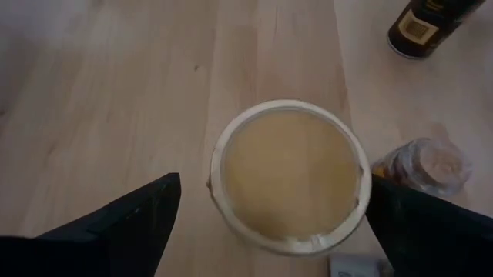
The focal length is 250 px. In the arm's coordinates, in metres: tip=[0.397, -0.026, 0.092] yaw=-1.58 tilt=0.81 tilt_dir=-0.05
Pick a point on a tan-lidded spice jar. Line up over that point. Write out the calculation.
Tan-lidded spice jar: at (289, 177)
Spot straight below the gripper: (271, 184)
Error right in the image ≈ 0.003 m
Error up in the image ≈ -0.004 m
Image right, in the arm's axes = (cos(yaw), sin(yaw)) = (cos(-1.58), sin(-1.58)) = (-0.009, -1.000)
Image up, in the arm's axes = (-sin(yaw), cos(yaw)) = (1.000, -0.009)
Move = error right × image right + error up × image up = 0.003 × (-0.009, -1.000) + (-0.004) × (1.000, -0.009) = (-0.004, -0.003) m
Goal = tip + move = (0.397, -0.026) + (-0.004, -0.003) = (0.393, -0.029) m
Distance to move = √((-0.004)² + (-0.003)²) = 0.005 m
Lined up before moving (within 0.02 m)? 0.005 < 0.02, so yes
